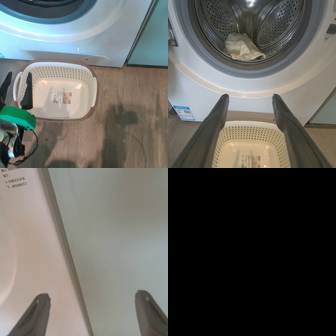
camera range to pixel column 63, row 208: 298 millimeters.
camera depth of pixel column 32, row 213: 307 millimeters.
camera range to pixel column 98, row 178: 269 millimeters.
pixel column 131, row 233 camera depth: 301 millimeters.
pixel column 114, row 210 or pixel column 98, row 331 farther away: Pixel column 98, row 331.
